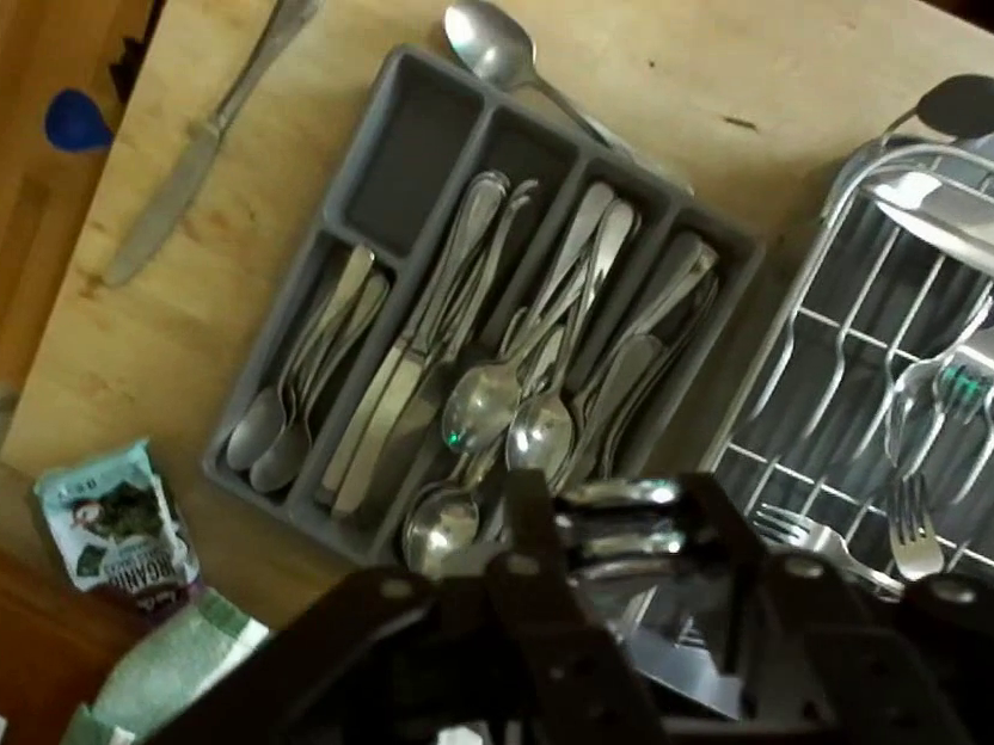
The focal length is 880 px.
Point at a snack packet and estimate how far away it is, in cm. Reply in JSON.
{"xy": [114, 525], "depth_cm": 61.0}
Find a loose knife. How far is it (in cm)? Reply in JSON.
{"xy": [185, 184], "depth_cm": 60.1}
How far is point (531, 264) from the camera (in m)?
0.555
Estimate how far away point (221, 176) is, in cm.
60.0
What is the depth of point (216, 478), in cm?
58.7
